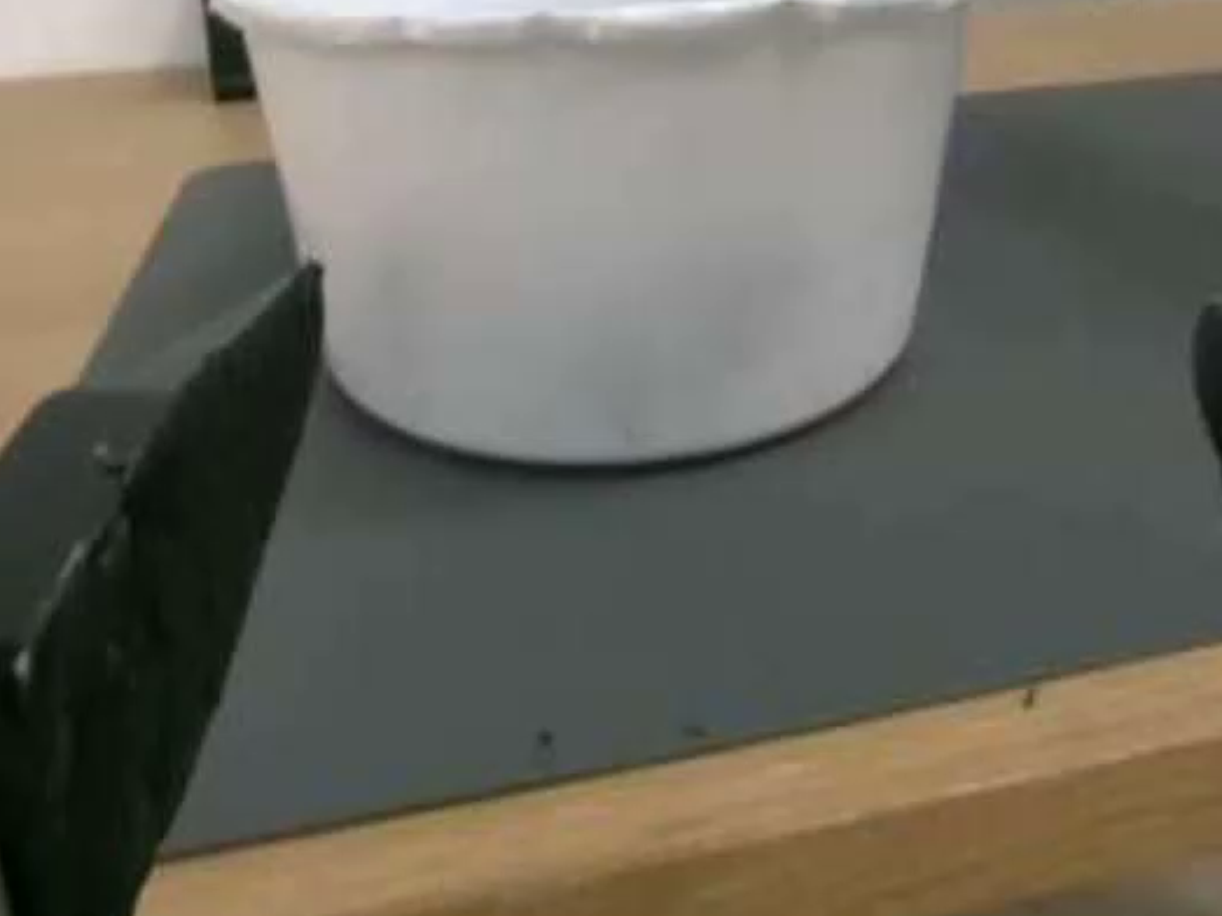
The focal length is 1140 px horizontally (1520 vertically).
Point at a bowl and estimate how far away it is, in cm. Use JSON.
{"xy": [613, 160], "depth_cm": 25.5}
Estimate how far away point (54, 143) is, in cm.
60.1
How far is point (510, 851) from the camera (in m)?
0.20
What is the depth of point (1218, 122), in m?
0.56
